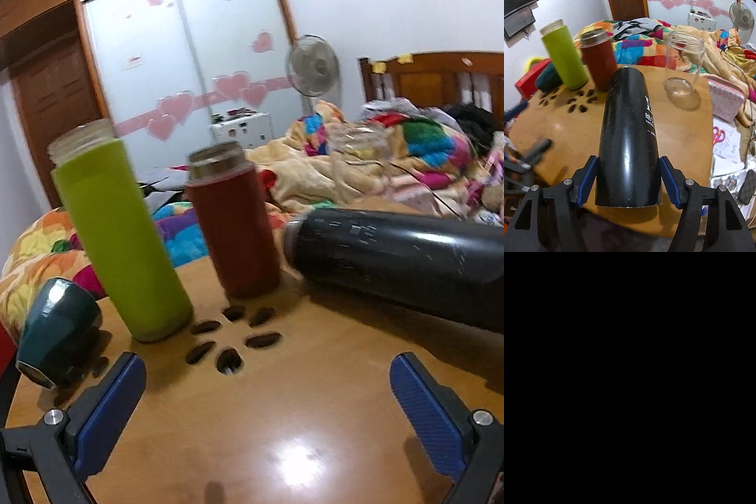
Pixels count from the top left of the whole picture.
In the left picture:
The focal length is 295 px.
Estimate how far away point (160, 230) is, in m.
0.552
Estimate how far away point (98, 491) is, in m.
0.119
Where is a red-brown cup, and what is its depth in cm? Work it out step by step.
Location: (235, 230)
Edge pixels: (203, 233), (266, 209)
Size in the image = √((266 − 203)² + (233 − 209)²) = 67 px
Physical size ≈ 5.4 cm
Depth = focal length × physical size / size in the image = 295 × 5.4 / 67 = 23.8 cm
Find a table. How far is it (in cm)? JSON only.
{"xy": [230, 336], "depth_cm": 22.4}
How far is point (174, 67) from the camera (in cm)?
167.3
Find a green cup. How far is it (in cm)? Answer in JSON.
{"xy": [120, 239], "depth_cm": 19.4}
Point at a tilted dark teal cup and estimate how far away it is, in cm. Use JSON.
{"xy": [57, 330], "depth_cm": 20.2}
